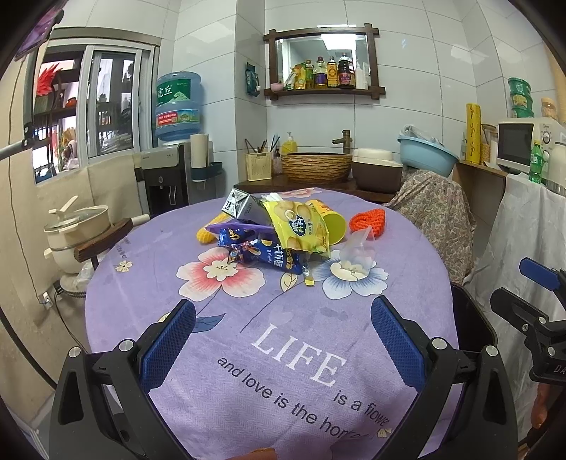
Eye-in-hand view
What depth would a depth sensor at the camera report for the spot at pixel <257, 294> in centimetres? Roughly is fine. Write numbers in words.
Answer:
Thirty centimetres.
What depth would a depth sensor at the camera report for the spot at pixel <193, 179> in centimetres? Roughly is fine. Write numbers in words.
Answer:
Ninety-seven centimetres.
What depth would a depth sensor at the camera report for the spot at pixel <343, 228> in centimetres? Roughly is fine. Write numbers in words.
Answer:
Forty-two centimetres.
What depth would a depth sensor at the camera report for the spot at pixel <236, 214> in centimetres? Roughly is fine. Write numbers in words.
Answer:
Thirty-five centimetres.
